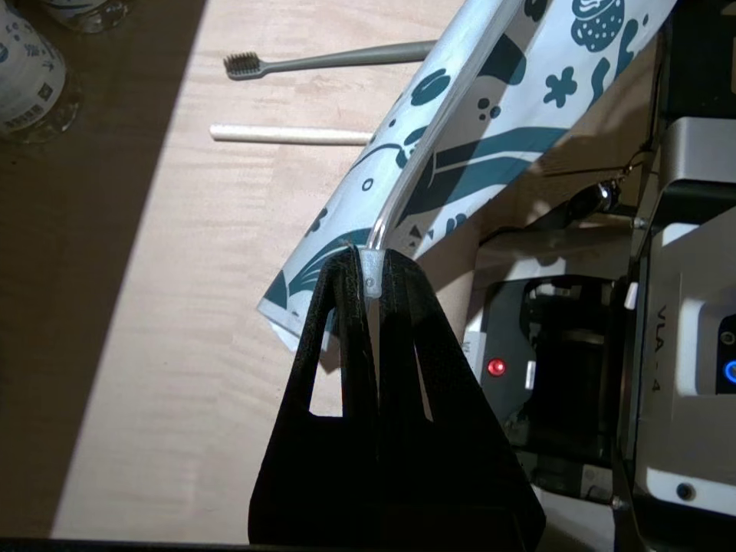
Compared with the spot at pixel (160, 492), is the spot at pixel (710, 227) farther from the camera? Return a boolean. True
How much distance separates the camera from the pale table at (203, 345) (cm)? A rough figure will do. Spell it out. Twenty-nine centimetres
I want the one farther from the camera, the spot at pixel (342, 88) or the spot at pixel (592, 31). The spot at pixel (342, 88)
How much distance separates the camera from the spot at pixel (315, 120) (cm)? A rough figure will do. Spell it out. Thirty-two centimetres
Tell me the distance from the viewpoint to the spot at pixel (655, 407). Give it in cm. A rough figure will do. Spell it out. Thirty-six centimetres
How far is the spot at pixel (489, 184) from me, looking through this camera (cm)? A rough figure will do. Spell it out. Eighteen centimetres
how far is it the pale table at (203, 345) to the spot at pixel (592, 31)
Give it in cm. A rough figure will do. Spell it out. Twenty-four centimetres
